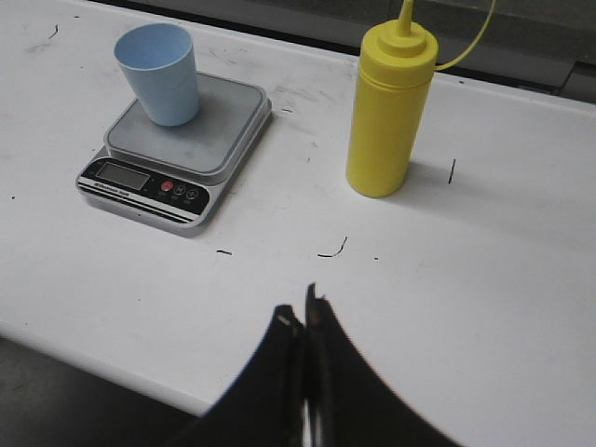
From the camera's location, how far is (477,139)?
0.541 metres

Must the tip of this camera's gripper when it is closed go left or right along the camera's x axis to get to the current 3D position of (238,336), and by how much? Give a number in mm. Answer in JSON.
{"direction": "left", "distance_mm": 52}

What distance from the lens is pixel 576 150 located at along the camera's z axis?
53.0cm

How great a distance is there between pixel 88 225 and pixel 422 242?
338 mm

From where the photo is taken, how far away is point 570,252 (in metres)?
0.450

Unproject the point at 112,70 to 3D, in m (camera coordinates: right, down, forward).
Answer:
(-0.246, -0.192, 0.622)

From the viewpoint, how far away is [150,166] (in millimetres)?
484

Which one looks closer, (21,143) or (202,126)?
(202,126)

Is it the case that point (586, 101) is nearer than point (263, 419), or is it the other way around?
point (263, 419)

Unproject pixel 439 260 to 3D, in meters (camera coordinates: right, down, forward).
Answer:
(0.140, 0.046, 0.446)

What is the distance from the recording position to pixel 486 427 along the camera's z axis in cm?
35.8

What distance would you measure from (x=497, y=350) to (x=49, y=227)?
1.448ft

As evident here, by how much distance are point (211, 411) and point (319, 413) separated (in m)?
0.018

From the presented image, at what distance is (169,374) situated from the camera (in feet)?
1.257

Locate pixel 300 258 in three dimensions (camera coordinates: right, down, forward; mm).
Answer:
(5, 45, 449)

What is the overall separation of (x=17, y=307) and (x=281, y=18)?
47.7cm

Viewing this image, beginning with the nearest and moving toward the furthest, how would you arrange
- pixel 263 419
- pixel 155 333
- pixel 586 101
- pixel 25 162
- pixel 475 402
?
1. pixel 263 419
2. pixel 475 402
3. pixel 155 333
4. pixel 25 162
5. pixel 586 101

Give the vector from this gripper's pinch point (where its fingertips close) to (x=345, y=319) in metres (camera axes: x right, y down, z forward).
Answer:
(0.042, 0.064, 0.295)

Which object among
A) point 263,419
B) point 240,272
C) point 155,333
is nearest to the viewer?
point 263,419

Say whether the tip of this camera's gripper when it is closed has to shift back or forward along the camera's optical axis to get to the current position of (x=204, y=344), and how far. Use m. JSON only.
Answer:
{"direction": "forward", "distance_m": 0.282}

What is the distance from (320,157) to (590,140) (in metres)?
0.316

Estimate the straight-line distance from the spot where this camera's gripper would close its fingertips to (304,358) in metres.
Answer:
0.024

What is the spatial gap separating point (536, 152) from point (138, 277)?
45.4cm

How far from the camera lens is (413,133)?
42.9cm

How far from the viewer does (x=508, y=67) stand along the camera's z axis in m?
0.585

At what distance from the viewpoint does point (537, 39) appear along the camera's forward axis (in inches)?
20.96

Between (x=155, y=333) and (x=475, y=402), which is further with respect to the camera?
(x=155, y=333)
